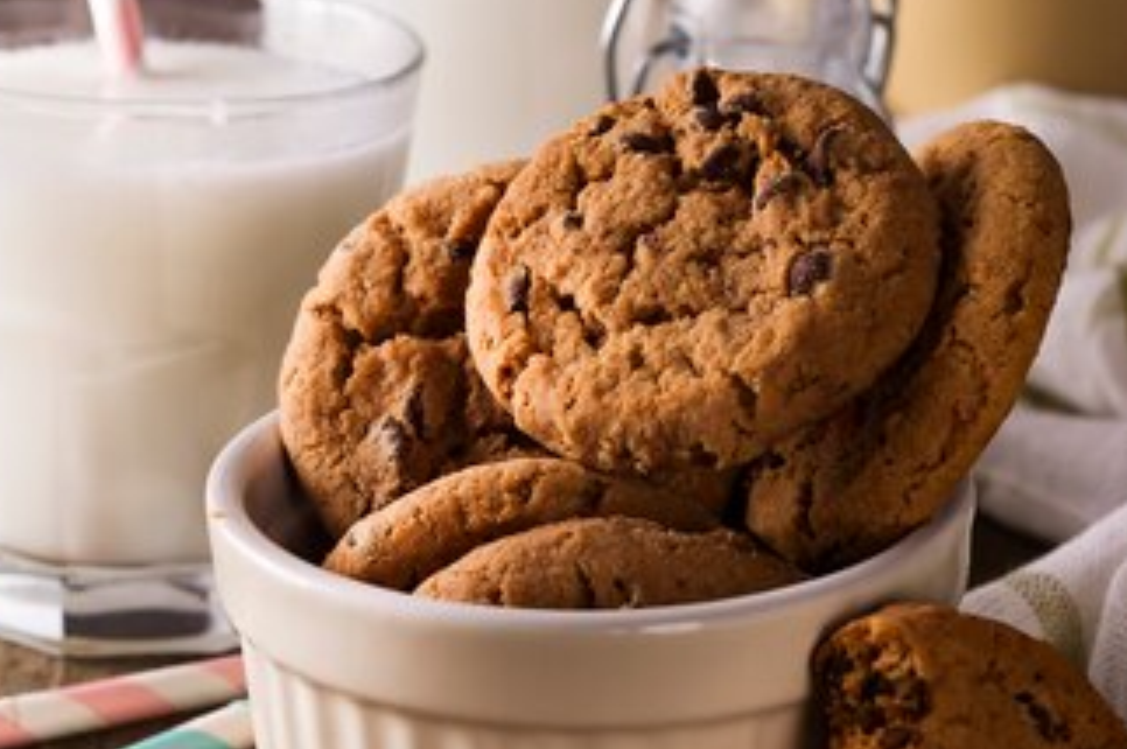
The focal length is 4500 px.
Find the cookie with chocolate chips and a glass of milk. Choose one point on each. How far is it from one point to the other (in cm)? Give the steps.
Cookie with chocolate chips: at (701, 271), depth ~ 55.1 cm
Glass of milk: at (103, 267), depth ~ 64.6 cm
Gap in the image plane ~ 8.0 cm
Depth gap = 64.6 - 55.1 = 9.5 cm
Straight-line distance = sqrt(gap in the image plane**2 + depth gap**2) = sqrt(8.0**2 + 9.5**2) = 12.4 cm
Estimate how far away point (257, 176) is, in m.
0.644
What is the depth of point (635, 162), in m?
0.565
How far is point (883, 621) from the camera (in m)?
0.531
